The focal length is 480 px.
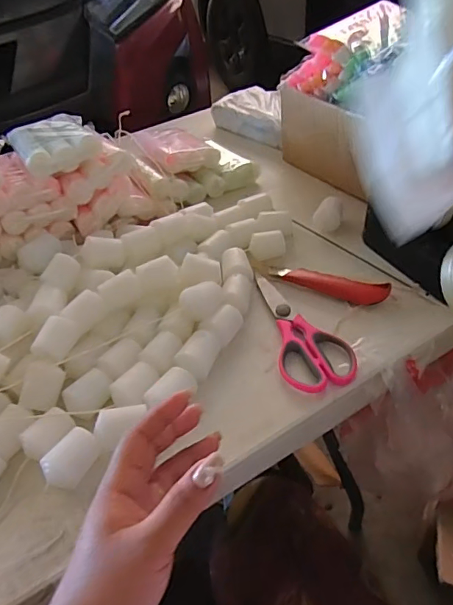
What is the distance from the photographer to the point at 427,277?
21.68 inches

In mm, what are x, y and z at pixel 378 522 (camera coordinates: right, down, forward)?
(345, 500, 1080)

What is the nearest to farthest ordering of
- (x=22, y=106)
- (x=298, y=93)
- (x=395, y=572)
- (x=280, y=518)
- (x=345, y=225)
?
(x=280, y=518) < (x=345, y=225) < (x=298, y=93) < (x=395, y=572) < (x=22, y=106)

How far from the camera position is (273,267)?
24.50 inches

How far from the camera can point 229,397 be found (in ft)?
1.556

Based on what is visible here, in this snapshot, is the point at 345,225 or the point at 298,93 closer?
the point at 345,225

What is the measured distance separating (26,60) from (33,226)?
0.919m

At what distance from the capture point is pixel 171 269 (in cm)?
55.9

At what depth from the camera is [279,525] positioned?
1.764 feet

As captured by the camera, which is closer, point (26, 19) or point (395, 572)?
point (395, 572)

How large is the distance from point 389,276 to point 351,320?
8.4 centimetres

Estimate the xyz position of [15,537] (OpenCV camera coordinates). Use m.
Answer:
(-0.176, 0.196, 0.396)

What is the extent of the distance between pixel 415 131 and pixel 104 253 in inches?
15.31

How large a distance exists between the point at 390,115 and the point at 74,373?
39.0 cm

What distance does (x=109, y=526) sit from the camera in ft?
0.824

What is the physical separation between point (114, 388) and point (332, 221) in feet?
1.244

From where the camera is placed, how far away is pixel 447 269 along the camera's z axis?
510mm

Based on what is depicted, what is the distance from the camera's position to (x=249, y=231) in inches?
25.87

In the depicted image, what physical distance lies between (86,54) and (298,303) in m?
0.959

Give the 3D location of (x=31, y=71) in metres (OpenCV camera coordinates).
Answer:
(-0.545, -0.648, 1.332)

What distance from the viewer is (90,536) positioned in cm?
25.1

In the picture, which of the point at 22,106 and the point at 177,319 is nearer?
the point at 177,319

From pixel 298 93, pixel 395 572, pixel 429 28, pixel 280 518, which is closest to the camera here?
pixel 429 28
